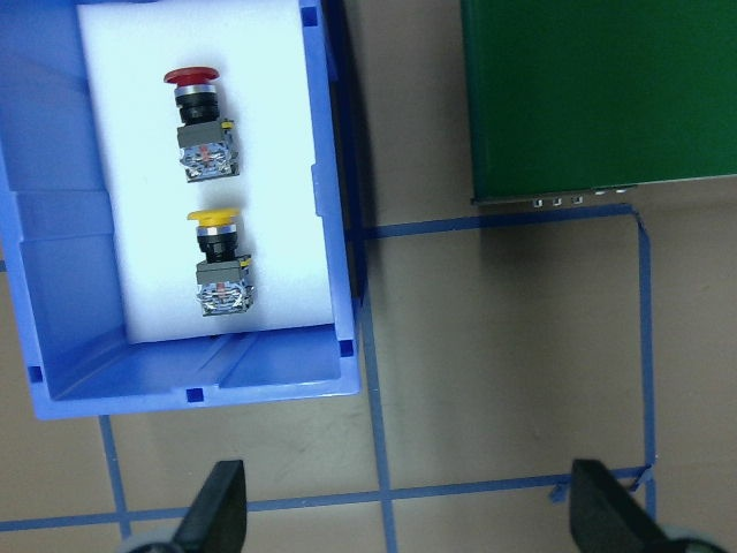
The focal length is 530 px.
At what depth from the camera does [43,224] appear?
331 millimetres

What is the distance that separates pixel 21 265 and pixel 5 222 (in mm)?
26

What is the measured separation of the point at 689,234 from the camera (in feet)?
1.478

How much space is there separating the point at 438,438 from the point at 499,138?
0.263 metres

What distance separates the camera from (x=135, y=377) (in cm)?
35.7

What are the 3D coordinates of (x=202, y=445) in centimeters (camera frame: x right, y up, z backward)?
(-15.0, -14.8, -47.4)

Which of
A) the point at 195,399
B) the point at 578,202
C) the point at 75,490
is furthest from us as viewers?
the point at 75,490

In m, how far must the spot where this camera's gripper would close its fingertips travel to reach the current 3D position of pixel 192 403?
0.205

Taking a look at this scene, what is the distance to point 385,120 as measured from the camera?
0.432 metres

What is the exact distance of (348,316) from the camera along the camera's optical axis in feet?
1.031

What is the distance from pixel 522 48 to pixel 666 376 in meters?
0.307

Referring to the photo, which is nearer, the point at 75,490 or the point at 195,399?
the point at 195,399

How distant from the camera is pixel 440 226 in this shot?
44.6cm

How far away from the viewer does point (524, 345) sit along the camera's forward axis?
46.4cm

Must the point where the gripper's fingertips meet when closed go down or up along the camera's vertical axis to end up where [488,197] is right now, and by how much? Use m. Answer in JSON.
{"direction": "up", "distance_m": 0.115}

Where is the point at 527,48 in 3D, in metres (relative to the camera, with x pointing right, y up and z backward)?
(0.106, 0.156, -0.362)

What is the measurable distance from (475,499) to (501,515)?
0.029 meters

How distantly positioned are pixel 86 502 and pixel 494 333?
1.302 feet

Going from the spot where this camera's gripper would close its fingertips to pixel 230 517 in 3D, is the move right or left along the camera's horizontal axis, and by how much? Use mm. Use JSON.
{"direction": "left", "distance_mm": 47}

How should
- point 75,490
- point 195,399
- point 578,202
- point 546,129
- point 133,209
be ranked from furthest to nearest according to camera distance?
point 75,490, point 578,202, point 133,209, point 546,129, point 195,399

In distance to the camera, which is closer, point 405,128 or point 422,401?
point 405,128

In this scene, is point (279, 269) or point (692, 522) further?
point (692, 522)

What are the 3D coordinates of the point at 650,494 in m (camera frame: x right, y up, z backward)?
(0.253, -0.197, -0.485)

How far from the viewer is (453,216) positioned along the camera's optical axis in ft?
1.462

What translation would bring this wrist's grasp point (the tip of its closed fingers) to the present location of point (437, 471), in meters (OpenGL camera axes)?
(0.046, -0.116, -0.320)

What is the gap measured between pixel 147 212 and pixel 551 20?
32.3 centimetres

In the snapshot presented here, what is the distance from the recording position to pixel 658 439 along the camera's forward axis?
0.477m
